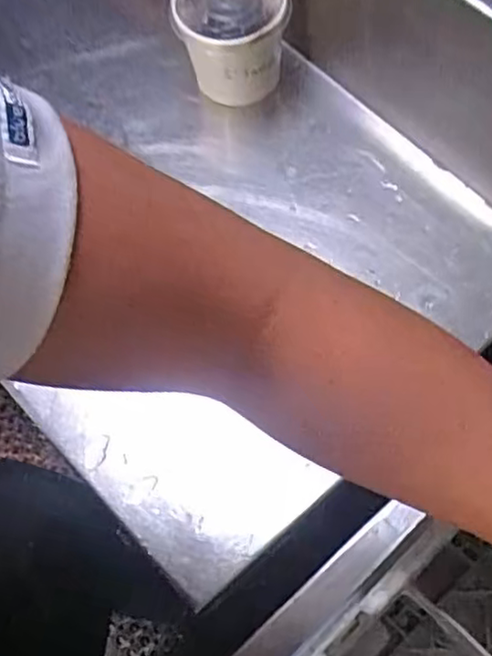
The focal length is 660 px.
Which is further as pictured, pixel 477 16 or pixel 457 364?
pixel 477 16

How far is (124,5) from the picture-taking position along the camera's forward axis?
79.5 cm

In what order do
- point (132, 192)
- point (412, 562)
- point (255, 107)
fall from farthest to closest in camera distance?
point (255, 107)
point (412, 562)
point (132, 192)

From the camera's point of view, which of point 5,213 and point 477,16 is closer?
point 5,213

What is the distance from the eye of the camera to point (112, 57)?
2.387ft

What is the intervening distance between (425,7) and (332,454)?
0.387 metres

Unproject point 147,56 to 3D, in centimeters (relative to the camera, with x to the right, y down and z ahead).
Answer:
(-9.3, -25.8, 70.0)

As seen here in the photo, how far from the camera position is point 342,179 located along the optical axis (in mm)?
600

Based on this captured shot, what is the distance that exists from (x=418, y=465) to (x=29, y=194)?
0.552 feet

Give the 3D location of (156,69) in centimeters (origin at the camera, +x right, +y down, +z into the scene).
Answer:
(-8.4, -24.7, 70.1)

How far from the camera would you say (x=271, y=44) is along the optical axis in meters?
0.616

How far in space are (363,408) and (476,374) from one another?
5.3 centimetres

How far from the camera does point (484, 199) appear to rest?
1.901ft

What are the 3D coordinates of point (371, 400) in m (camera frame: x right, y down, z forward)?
(0.048, 0.028, 0.248)

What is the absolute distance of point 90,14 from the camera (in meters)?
0.751

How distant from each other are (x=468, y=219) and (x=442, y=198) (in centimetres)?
3.0

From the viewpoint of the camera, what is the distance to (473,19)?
1.573 ft

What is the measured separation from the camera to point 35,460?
0.585m

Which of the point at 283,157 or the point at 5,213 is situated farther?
the point at 283,157

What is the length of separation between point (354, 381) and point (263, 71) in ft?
1.545

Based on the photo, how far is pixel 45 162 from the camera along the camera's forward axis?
21.3cm

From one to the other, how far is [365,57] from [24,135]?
1.654ft

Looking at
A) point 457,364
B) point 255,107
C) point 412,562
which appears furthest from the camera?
point 255,107
